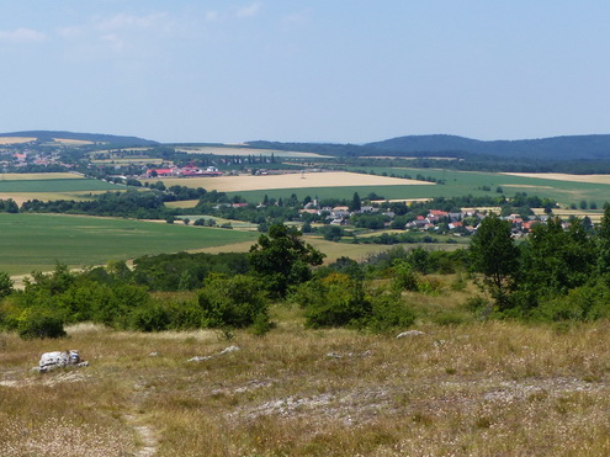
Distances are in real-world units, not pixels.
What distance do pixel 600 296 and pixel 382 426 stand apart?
25478 millimetres

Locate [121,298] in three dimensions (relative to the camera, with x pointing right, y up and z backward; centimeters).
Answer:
(-1189, -455, -4375)

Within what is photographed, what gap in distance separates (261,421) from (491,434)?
17.6 ft

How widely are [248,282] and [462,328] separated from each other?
45.2 feet

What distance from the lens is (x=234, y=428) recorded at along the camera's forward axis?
613 inches

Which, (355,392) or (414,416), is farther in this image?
(355,392)

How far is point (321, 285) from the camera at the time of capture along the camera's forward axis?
45092mm

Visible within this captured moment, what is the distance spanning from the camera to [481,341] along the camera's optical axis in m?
24.2

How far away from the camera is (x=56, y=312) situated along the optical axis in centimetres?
4113

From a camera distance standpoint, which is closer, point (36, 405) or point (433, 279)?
point (36, 405)

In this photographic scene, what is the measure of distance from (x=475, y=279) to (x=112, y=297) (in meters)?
23.8

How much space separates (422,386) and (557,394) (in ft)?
12.1

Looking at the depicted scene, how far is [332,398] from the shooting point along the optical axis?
1826 cm

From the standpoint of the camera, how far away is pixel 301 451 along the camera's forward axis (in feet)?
43.1

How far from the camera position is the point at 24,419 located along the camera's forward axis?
15480 millimetres

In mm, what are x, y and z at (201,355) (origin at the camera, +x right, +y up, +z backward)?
(-4256, -5190, -27992)

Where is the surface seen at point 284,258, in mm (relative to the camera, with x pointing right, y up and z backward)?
(-1618, -2231, -51608)

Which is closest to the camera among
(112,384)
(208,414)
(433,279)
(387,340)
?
(208,414)

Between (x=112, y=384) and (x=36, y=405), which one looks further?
(x=112, y=384)

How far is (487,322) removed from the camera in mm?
33247

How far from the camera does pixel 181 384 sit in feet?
72.6

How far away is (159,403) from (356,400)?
5645 millimetres

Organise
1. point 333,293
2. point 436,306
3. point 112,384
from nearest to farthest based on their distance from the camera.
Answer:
1. point 112,384
2. point 333,293
3. point 436,306
